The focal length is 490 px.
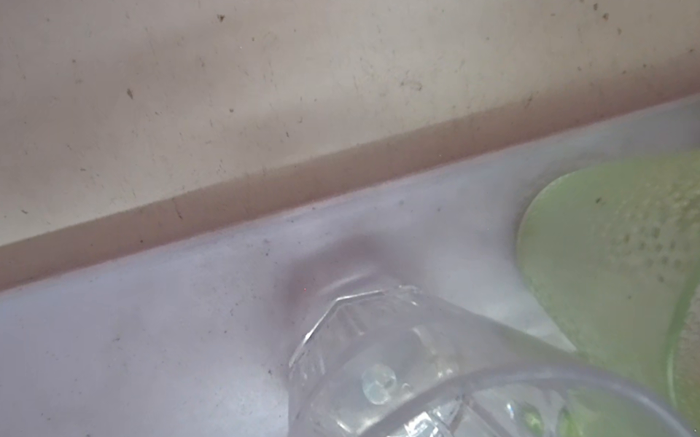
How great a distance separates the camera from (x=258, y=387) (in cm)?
17.4

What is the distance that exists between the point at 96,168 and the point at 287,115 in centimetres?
6.3

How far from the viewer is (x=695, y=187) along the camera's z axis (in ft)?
0.41

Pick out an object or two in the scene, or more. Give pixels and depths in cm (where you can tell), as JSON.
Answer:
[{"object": "tray", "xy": [37, 416], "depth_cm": 15.4}, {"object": "clear glass", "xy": [455, 430]}]

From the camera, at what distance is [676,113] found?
0.634ft

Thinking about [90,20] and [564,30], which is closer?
[90,20]

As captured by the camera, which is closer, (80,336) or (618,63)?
(80,336)

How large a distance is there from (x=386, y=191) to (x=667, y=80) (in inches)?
4.24

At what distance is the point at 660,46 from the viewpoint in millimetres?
191

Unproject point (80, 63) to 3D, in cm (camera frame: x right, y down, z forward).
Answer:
(-8.1, -4.3, 14.2)

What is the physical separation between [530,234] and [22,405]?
7.29 inches

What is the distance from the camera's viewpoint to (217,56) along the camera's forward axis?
152 mm

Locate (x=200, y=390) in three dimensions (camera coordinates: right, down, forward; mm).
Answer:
(-55, 59, 168)

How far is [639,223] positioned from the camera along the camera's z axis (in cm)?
13.1

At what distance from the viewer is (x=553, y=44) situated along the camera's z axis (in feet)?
0.59

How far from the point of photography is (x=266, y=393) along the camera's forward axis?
0.576 ft

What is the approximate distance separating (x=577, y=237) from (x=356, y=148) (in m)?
0.07

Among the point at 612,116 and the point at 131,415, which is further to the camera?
the point at 612,116
